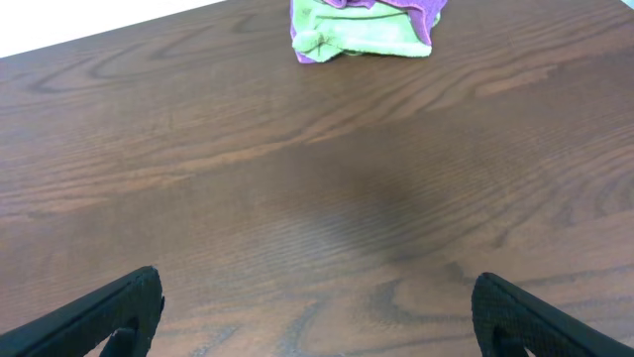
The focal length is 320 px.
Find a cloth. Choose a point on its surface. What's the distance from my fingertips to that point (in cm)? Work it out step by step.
Where the fingertips would meet: at (313, 295), depth ~ 9.5 cm
Cloth: at (351, 30), depth ~ 41.2 cm
Ahead = object depth - fingertip depth = 41.2 - 9.5 = 31.7 cm
Right of the fingertips ~ 4.8 cm
Down from the fingertips ~ -22.4 cm
Straight-line distance = sqrt(ahead**2 + right**2 + down**2) = sqrt(31.7**2 + 4.8**2 + (-22.4)**2) = 39.1 cm
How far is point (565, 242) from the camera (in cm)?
30.7
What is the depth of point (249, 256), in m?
0.332
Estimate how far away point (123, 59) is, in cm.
51.1
